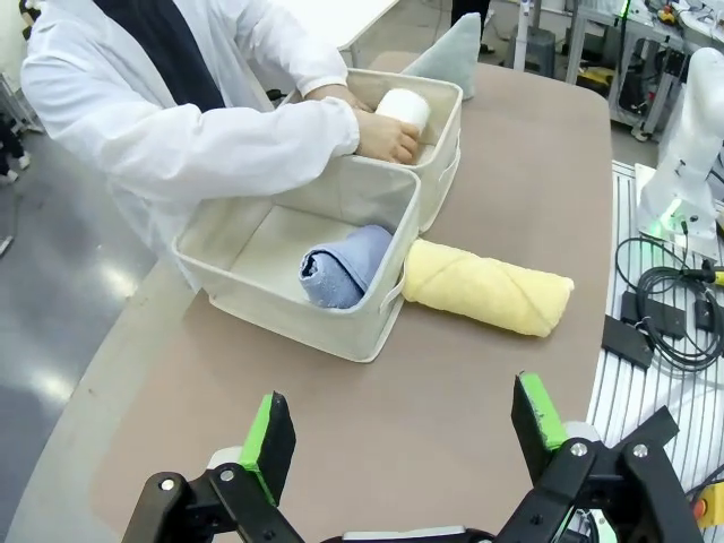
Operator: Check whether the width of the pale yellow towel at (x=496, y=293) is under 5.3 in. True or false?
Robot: true
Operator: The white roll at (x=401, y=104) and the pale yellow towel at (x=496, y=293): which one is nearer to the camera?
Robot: the pale yellow towel
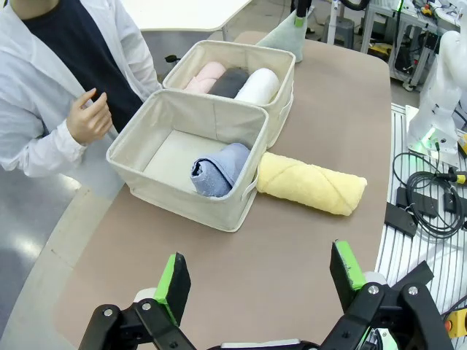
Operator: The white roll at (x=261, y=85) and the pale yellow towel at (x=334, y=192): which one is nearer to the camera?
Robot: the pale yellow towel
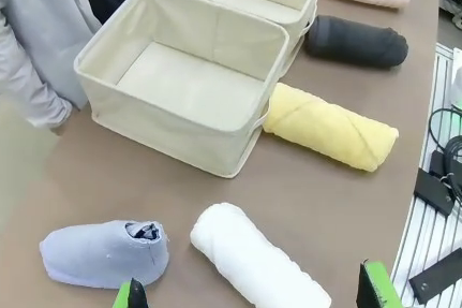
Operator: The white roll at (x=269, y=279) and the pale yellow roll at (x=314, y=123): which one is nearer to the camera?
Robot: the white roll
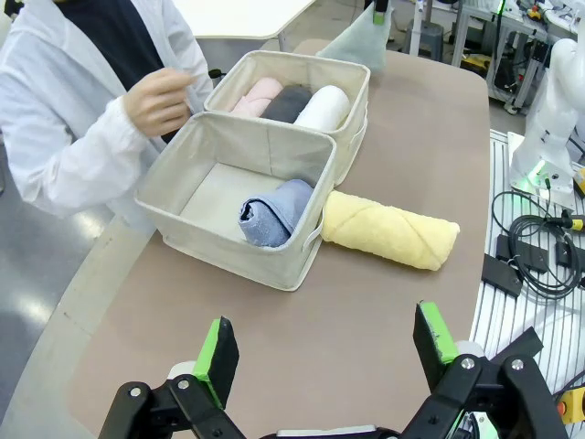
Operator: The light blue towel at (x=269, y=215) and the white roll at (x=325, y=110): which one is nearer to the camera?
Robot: the light blue towel
